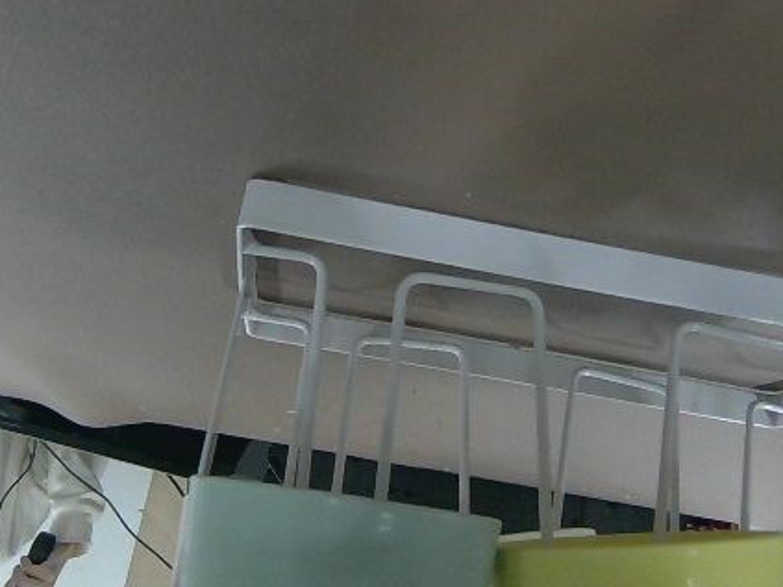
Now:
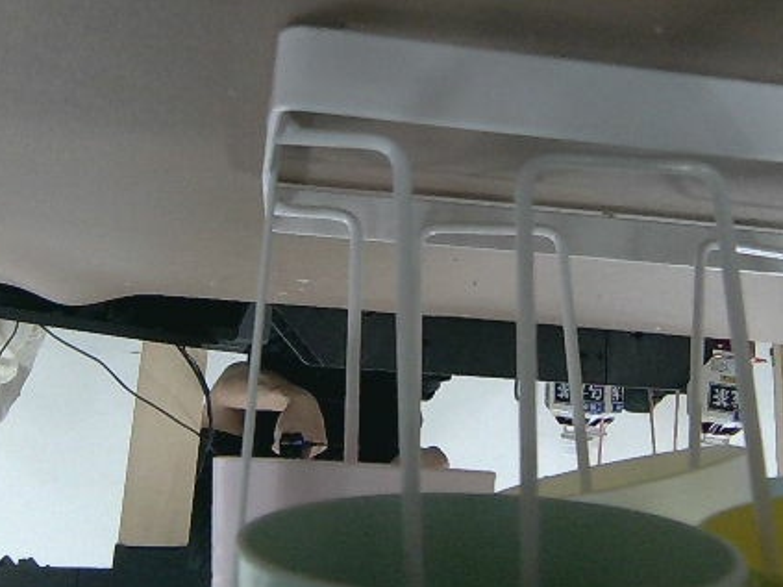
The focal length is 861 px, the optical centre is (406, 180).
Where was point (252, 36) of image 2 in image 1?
[237, 183]
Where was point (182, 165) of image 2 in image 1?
[192, 279]
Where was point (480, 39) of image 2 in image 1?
[373, 194]
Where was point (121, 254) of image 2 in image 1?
[140, 370]
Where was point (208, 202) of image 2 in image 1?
[211, 316]
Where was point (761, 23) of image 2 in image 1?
[531, 194]
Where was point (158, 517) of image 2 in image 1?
out of view
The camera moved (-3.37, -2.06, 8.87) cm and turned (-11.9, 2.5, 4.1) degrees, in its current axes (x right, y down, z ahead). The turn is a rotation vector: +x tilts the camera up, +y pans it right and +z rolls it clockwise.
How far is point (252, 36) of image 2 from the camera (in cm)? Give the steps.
Match in image 1: (237, 183)
Lens distortion: small
With the camera's turn undone = (237, 183) rotated by (11.9, -2.5, -4.1) degrees = (188, 15)
Parallax in x = 188 - 252 = -64 px
Pixels from centre = 188 - 406 = -218 px
Depth = (focal length * move right - pixels from centre * move ahead) / parallax = (861 * (-3.37) - (-218) * 8.87) / (-64) = (-2901.57 - (-1933.66)) / (-64) = -967.91 / (-64) = 15.1 cm
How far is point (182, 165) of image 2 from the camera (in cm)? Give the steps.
Match in image 1: (192, 279)
Lens distortion: small
With the camera's turn undone = (192, 279) rotated by (11.9, -2.5, -4.1) degrees = (154, 116)
Parallax in y = 116 - 165 = -49 px
Pixels from centre = 116 - 180 = -64 px
Depth = (focal length * move down - pixels from centre * move ahead) / parallax = (861 * (-2.06) - (-64) * 8.87) / (-49) = (-1773.66 - (-567.68)) / (-49) = -1205.98 / (-49) = 24.6 cm
